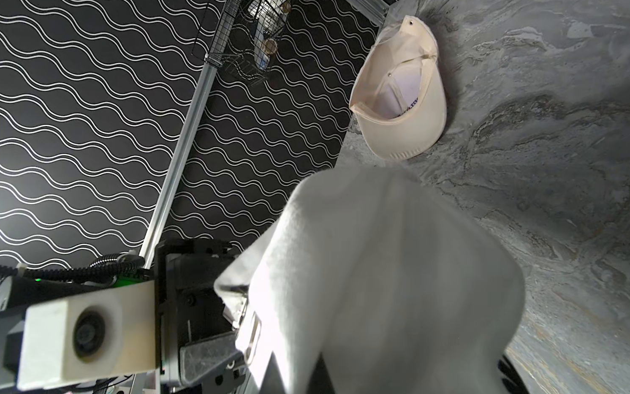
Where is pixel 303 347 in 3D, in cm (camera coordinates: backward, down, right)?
(-7.5, 3.6, -0.3)

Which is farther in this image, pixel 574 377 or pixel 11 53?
pixel 11 53

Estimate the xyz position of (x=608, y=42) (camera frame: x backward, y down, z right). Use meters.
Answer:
(-0.380, -0.185, 0.374)

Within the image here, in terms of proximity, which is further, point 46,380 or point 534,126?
point 534,126

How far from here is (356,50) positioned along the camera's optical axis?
2.931 feet

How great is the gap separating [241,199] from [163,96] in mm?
307

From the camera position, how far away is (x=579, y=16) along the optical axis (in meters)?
0.415

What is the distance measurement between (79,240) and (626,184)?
0.914m

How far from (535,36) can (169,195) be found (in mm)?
767

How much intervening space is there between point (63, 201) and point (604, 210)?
898 mm

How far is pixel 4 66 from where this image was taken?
0.499 metres

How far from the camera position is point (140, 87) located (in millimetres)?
614

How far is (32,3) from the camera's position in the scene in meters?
0.504

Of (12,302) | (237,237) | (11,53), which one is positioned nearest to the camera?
(12,302)

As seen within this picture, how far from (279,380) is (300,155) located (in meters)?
0.794

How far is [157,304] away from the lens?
178mm

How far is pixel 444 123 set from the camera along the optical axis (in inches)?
21.57

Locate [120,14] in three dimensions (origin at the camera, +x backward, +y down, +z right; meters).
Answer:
(-0.575, -0.366, -0.420)

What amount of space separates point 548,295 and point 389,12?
0.769 metres

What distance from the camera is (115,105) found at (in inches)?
23.47

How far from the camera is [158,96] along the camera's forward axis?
24.95 inches

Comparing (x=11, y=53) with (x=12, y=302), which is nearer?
(x=12, y=302)

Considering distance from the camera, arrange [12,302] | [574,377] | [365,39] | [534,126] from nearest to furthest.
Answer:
[12,302], [574,377], [534,126], [365,39]
